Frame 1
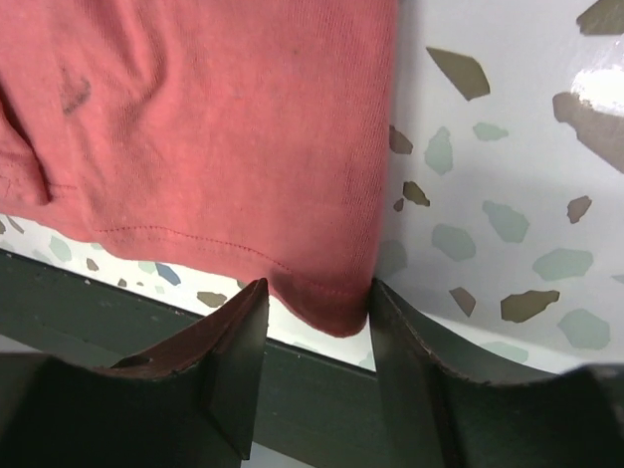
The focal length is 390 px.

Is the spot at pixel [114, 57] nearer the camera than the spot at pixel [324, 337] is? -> yes
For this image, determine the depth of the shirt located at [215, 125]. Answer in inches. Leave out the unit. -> 5.0
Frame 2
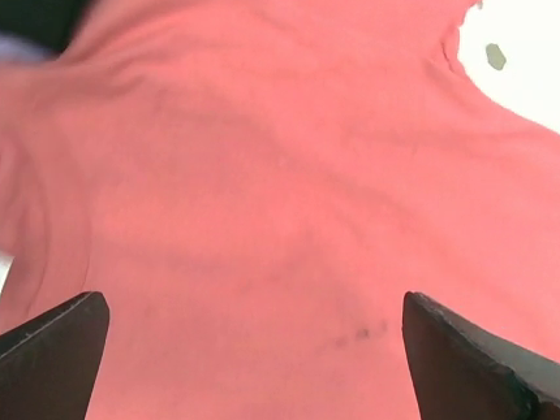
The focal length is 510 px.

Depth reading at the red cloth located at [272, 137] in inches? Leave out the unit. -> 11.9
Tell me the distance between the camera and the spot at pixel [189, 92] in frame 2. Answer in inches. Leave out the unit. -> 11.3
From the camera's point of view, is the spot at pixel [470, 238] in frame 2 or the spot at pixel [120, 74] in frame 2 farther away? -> spot at pixel [470, 238] in frame 2
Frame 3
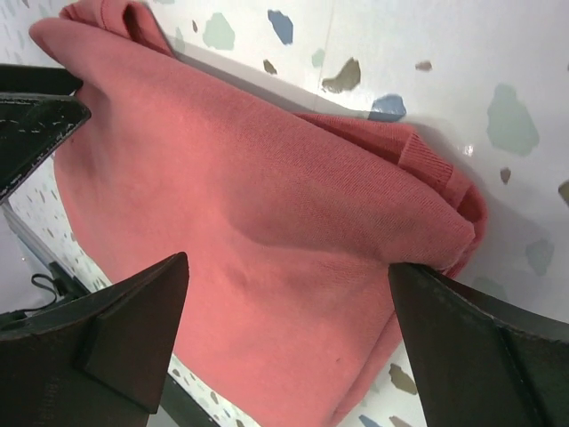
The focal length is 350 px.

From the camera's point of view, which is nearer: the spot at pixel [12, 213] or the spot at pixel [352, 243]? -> spot at pixel [352, 243]
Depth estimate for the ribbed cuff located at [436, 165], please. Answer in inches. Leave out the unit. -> 4.6
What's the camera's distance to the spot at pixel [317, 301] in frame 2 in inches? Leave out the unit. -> 12.3
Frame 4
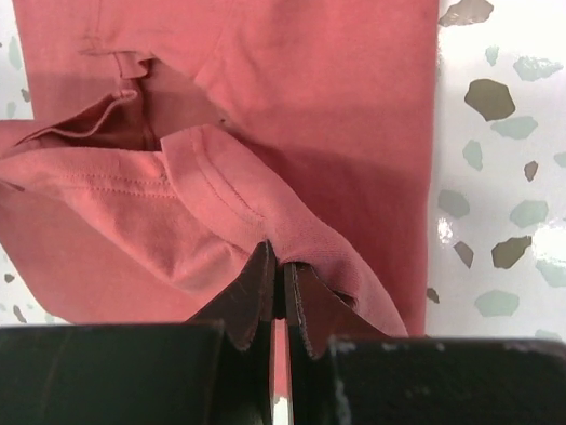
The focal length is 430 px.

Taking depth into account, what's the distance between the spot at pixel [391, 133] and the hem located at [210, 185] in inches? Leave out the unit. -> 3.4
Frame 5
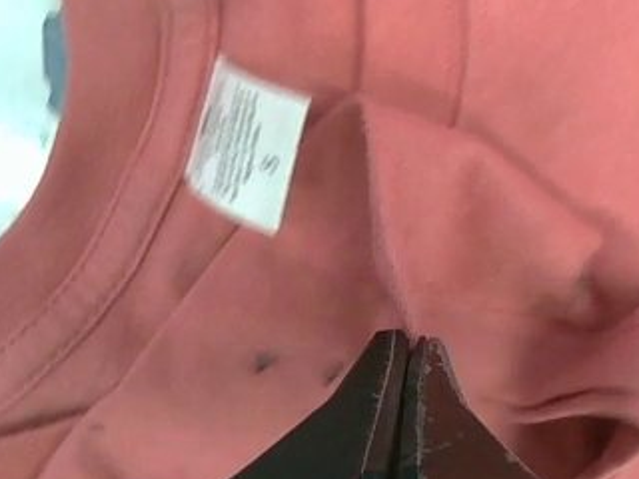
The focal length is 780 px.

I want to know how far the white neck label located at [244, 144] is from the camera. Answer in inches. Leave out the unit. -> 5.8
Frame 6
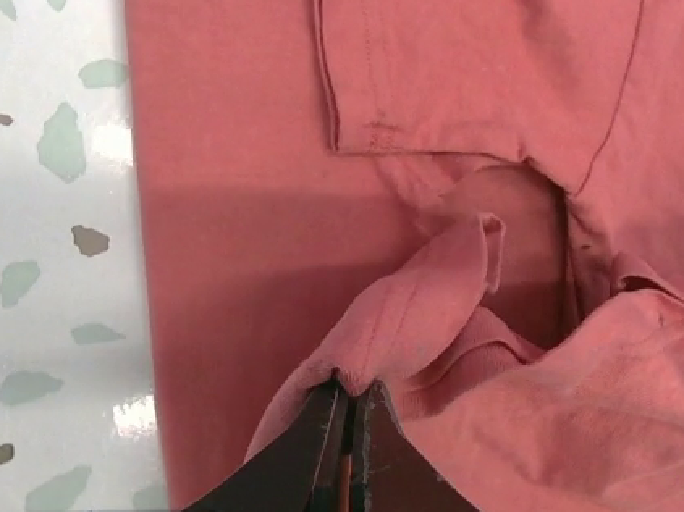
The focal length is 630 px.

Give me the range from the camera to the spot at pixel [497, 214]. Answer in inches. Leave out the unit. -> 9.5
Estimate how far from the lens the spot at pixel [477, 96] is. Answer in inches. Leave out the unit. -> 8.9
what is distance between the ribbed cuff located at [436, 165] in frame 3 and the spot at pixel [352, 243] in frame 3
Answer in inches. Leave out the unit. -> 1.6
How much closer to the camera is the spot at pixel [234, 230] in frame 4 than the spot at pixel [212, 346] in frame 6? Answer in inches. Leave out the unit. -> 2.1
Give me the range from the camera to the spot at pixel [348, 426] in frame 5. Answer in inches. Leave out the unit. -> 3.9
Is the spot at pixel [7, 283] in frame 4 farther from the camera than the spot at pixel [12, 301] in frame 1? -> yes
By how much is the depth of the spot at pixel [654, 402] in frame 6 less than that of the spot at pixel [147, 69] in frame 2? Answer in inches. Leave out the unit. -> 3.4
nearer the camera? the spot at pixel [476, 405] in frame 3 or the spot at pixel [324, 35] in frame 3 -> spot at pixel [476, 405] in frame 3
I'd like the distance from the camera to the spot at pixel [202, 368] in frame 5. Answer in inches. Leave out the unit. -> 6.8
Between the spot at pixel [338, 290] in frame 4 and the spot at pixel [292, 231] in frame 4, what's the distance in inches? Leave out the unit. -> 0.9
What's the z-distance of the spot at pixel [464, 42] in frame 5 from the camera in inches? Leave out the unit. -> 6.4
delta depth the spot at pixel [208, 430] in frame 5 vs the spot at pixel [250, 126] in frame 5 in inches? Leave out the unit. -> 1.1
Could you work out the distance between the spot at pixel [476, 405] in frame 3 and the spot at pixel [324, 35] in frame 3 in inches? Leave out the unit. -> 5.1
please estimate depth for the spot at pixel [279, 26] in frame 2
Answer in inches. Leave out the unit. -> 11.9
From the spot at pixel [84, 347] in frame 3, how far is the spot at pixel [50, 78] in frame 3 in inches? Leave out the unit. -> 9.4
